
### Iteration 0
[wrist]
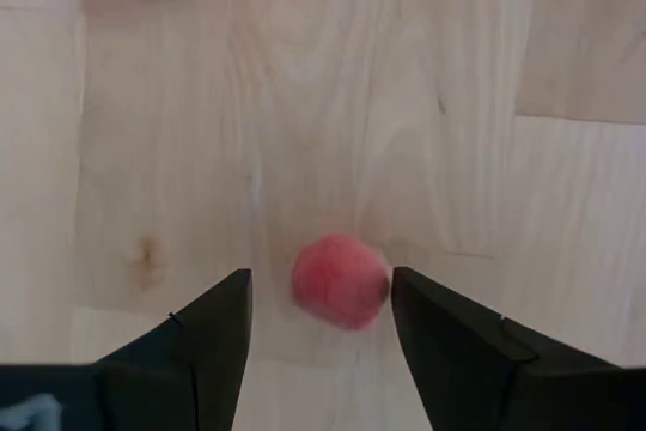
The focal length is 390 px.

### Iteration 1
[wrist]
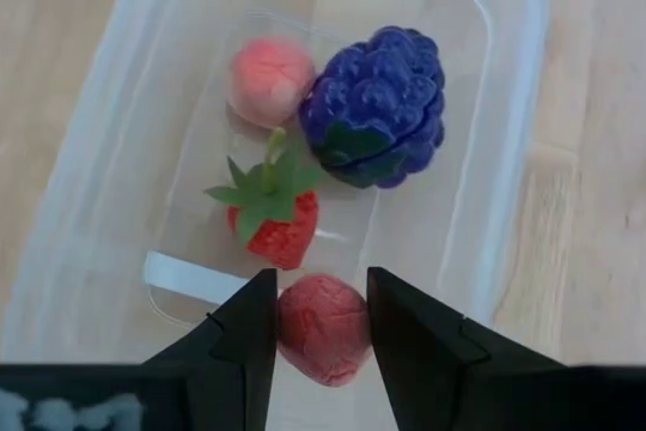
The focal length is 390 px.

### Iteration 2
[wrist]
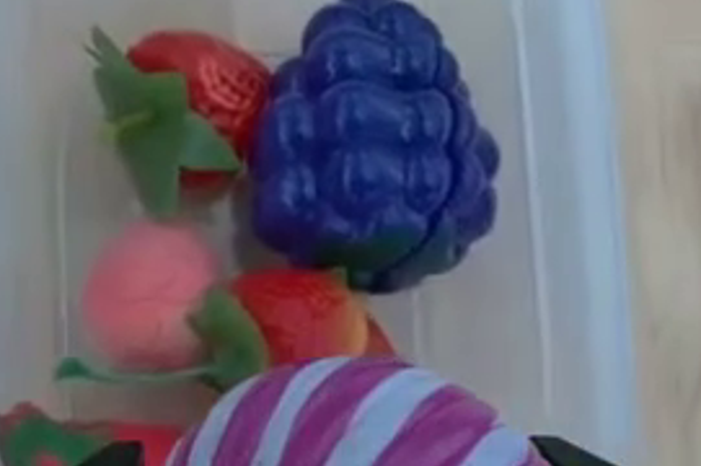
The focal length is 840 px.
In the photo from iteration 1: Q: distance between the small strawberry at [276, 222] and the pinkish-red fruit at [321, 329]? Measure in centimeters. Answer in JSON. {"answer_cm": 4.2}
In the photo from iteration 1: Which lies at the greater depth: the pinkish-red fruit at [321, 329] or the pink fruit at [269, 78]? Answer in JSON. {"answer": "pink fruit"}
